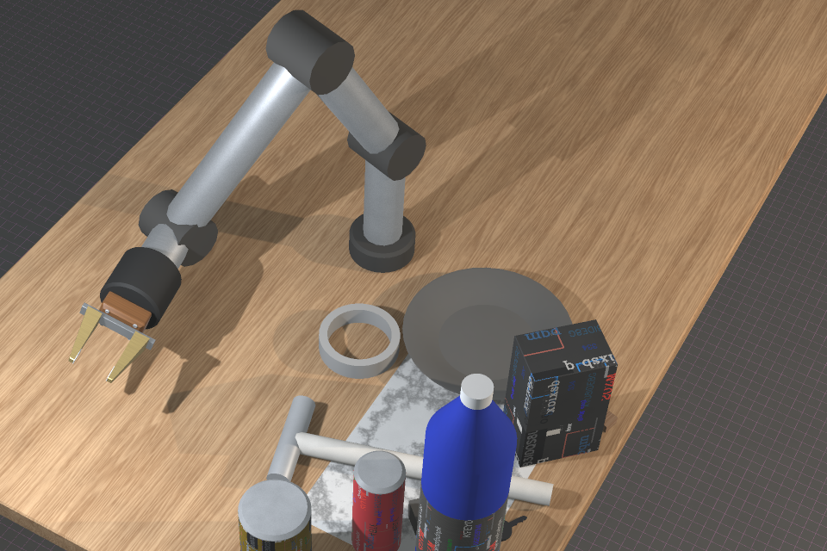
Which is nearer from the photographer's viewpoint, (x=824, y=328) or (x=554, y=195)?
(x=554, y=195)

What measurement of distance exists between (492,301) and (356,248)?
0.590ft

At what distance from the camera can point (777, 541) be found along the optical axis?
8.727 feet

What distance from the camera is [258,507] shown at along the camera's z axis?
1580mm

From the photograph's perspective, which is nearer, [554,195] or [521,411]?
[521,411]

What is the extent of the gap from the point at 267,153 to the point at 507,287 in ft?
1.279

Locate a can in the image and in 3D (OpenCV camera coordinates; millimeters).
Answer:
(377,502), at (-36, 229, 1585)

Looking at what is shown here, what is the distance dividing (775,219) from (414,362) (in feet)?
5.086

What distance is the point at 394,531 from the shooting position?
1637 millimetres

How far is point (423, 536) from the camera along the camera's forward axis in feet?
5.220

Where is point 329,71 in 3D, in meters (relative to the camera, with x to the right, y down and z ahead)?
(-0.086, -0.210, 1.609)

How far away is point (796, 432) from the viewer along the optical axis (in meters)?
2.817

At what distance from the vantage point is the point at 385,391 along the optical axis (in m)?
1.824

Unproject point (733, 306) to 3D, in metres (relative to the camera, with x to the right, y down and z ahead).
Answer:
(0.614, 0.059, 3.012)

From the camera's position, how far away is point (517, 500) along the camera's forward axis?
1.732 m

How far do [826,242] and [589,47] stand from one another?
1.083m

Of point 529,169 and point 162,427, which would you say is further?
point 529,169

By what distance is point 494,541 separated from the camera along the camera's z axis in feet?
5.201
